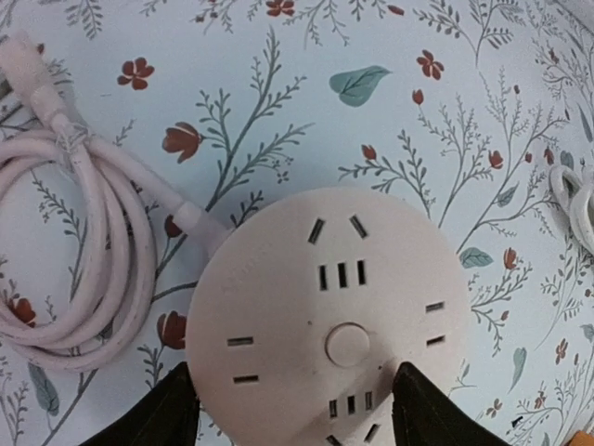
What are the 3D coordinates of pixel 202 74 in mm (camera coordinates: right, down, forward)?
(-38, -60, 120)

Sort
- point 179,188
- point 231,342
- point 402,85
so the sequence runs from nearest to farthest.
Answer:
point 231,342 → point 179,188 → point 402,85

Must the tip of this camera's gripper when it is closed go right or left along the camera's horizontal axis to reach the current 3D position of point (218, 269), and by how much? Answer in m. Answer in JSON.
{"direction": "left", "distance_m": 0.022}

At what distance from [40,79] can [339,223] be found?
0.15 meters

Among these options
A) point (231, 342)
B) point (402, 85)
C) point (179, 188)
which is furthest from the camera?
point (402, 85)

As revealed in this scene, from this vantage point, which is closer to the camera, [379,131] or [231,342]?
[231,342]

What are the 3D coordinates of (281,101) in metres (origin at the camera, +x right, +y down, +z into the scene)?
(-0.005, -0.048, 0.125)

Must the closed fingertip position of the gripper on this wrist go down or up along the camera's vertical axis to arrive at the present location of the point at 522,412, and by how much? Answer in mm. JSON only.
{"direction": "down", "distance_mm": 70}

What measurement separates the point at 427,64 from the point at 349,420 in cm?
16.2

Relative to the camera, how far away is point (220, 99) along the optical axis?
4.75 inches

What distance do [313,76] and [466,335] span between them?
0.12 meters

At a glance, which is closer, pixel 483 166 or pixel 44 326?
pixel 44 326

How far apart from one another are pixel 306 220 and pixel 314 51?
0.275 ft

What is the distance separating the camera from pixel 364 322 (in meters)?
0.09

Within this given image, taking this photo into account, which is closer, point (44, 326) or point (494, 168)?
point (44, 326)

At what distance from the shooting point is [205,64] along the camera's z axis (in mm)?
121

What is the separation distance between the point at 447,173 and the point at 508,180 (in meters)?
0.04

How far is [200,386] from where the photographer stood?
0.09m

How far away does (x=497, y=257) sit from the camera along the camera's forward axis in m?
0.14

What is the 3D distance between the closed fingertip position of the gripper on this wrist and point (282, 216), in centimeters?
5.3

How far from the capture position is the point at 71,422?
9.8 centimetres

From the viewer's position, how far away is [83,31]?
111mm

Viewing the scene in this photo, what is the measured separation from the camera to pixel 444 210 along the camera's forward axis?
0.442 feet

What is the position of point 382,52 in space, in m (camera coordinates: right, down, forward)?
(0.043, -0.080, 0.136)

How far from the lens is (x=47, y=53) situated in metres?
0.11

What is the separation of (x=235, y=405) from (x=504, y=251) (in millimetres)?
145

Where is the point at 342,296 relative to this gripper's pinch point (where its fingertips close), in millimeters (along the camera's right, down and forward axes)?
(14, -29, 0)
